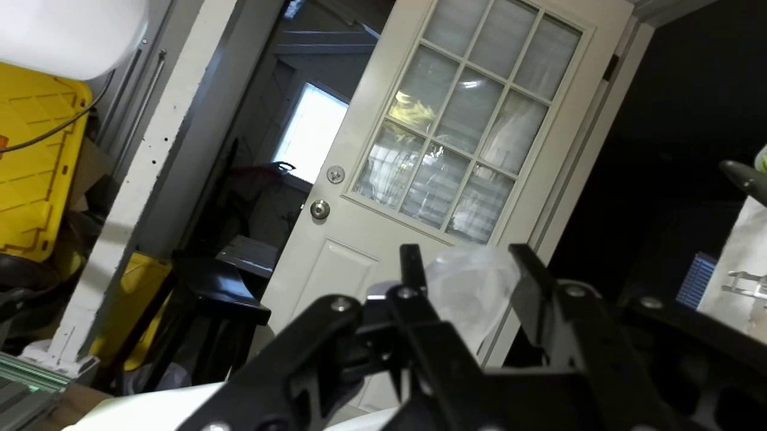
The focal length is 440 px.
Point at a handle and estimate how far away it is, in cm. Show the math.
Location: (163, 52)
Edge pixels: (117, 170), (165, 50)
Apparent size = sqrt((165 - 117)^2 + (170 - 50)^2) = 129 px
Real size: about 62.7 cm
Depth = focal length * real size / apparent size = 440 * 62.7 / 129 = 213.9 cm
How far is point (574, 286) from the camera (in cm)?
12.9
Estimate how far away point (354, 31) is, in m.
3.125
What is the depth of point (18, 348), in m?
1.299
